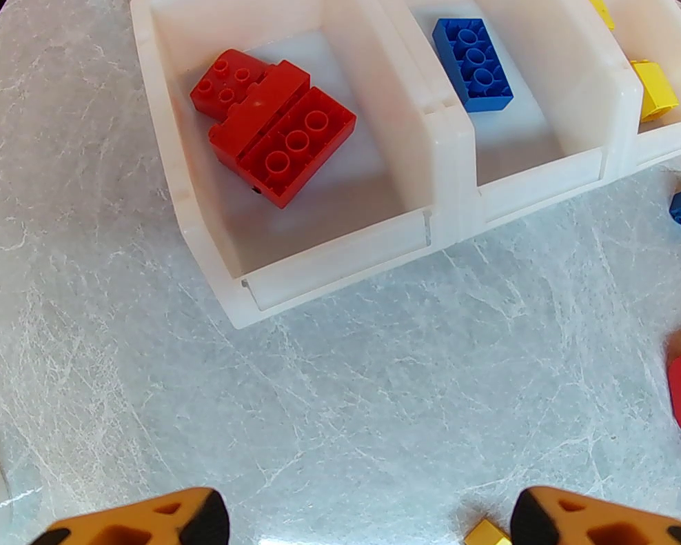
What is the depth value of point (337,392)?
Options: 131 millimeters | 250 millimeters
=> 250 millimeters
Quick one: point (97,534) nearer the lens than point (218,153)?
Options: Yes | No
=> Yes
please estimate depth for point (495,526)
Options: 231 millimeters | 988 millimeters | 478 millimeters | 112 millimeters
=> 231 millimeters
